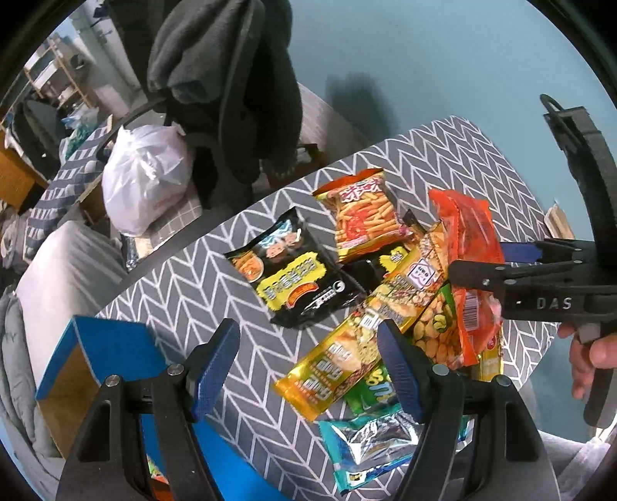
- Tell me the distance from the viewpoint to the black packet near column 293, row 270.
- 21.5 centimeters.
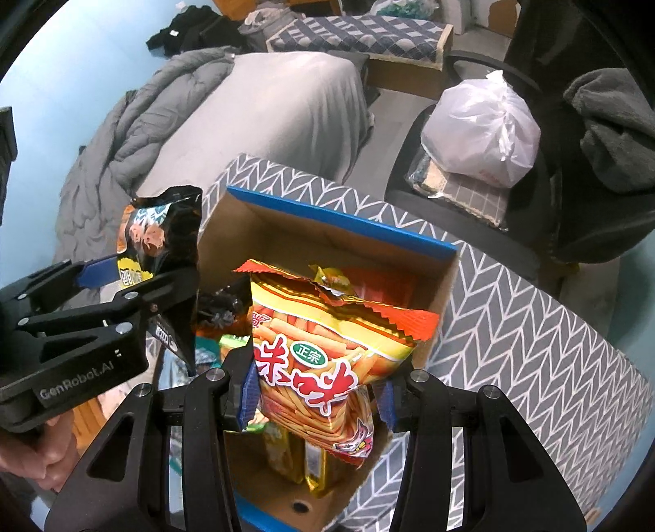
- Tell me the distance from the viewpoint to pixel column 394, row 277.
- 25.1 centimeters.
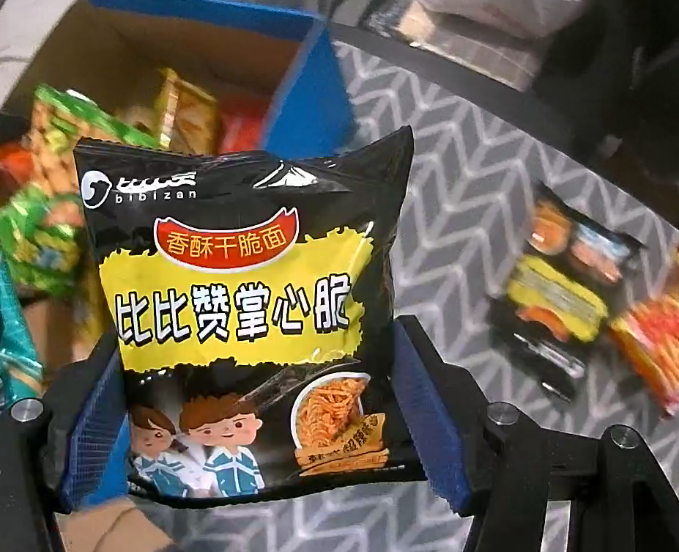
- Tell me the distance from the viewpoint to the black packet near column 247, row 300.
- 9.9 centimeters.
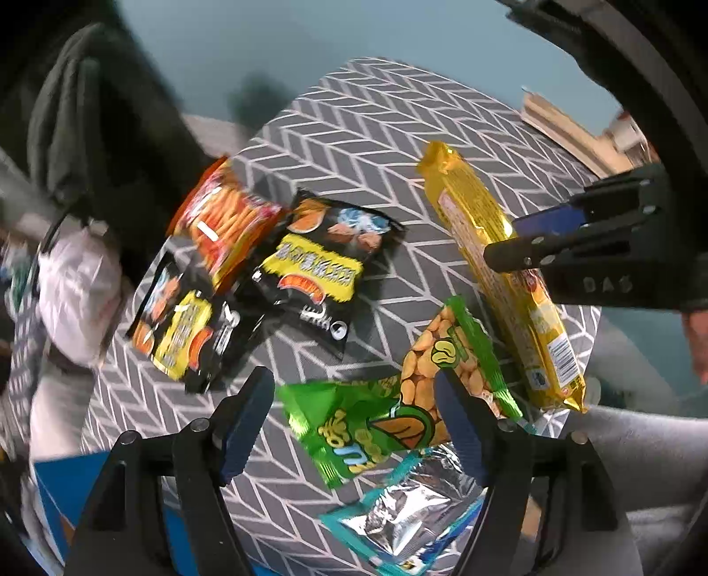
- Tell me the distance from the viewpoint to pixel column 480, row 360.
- 12.7 centimeters.
